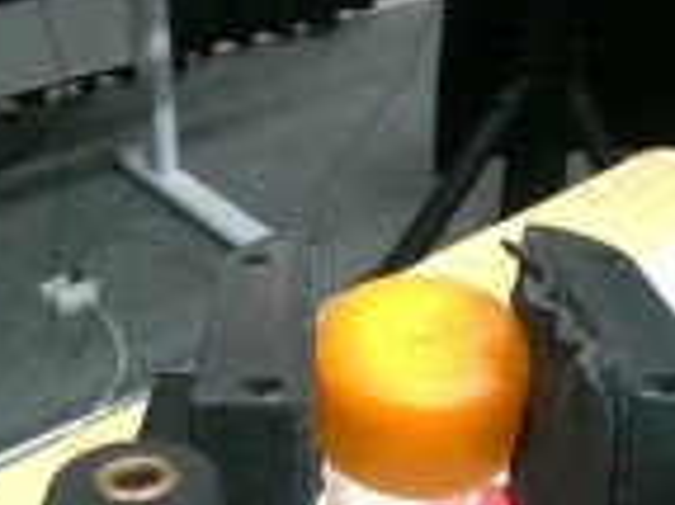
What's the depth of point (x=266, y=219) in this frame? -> 182.2 cm
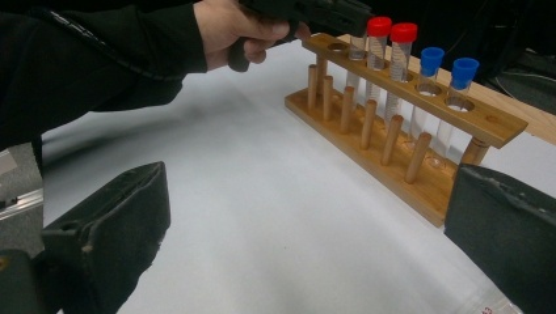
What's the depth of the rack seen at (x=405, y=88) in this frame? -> 25.9 cm
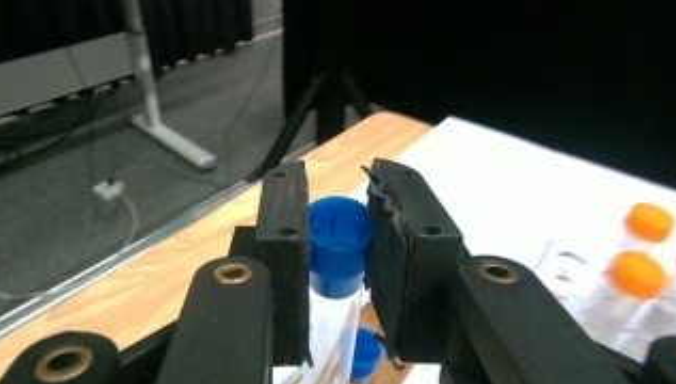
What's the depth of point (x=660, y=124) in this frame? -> 93.7 cm
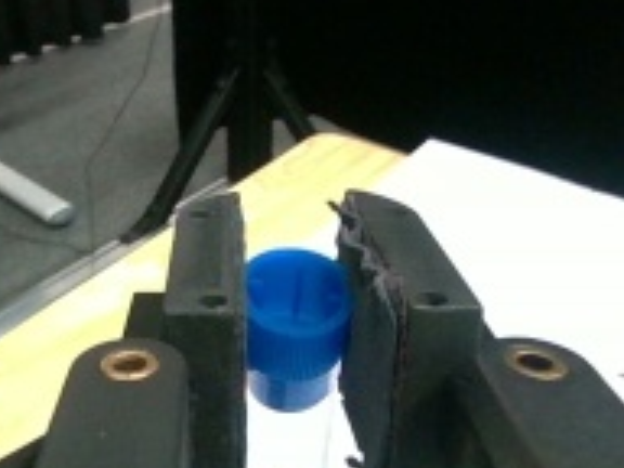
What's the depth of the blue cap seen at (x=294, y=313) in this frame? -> 9.3 cm
